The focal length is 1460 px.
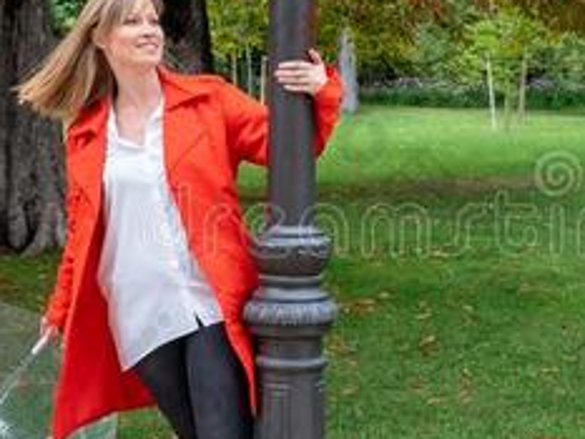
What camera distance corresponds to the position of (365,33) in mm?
18944

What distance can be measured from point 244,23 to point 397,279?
10.0 m

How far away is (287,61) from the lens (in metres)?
4.02

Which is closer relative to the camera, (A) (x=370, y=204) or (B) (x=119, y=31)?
(B) (x=119, y=31)

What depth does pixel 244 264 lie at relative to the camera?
425 cm

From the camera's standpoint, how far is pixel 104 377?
14.8 ft

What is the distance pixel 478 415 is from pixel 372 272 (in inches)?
178

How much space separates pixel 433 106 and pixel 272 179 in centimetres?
5323

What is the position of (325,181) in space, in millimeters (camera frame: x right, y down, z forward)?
(453, -518, 20068)

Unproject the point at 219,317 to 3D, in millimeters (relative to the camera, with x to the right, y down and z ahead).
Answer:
(-205, 279, 4209)

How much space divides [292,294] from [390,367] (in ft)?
13.5

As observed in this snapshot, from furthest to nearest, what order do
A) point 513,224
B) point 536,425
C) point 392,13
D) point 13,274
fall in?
point 392,13
point 513,224
point 13,274
point 536,425

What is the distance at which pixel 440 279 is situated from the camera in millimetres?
11086

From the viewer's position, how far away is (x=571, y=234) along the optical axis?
45.1 ft

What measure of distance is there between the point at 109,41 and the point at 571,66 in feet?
155

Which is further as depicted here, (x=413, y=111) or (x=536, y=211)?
(x=413, y=111)

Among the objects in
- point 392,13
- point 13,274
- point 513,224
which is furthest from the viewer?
point 392,13

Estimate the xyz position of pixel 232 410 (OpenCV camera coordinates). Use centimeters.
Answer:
(-17, 55, 425)

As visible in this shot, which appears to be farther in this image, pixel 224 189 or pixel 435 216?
pixel 435 216

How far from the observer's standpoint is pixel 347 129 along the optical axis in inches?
1262

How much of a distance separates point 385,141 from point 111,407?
26299mm

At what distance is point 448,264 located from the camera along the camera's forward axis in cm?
1182

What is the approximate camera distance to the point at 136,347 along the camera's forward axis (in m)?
4.27
